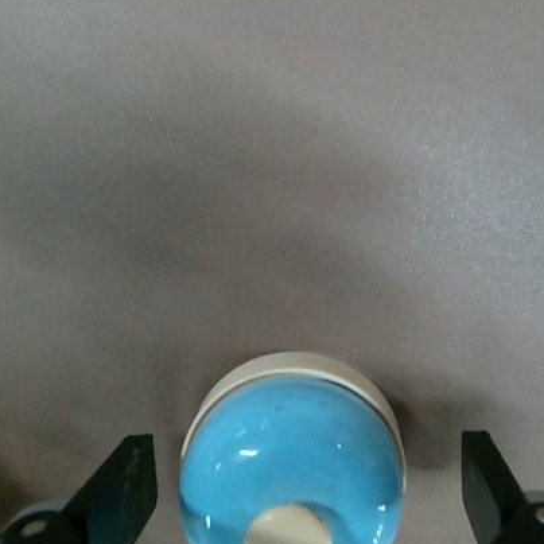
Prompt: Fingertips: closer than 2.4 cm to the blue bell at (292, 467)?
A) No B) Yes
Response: A)

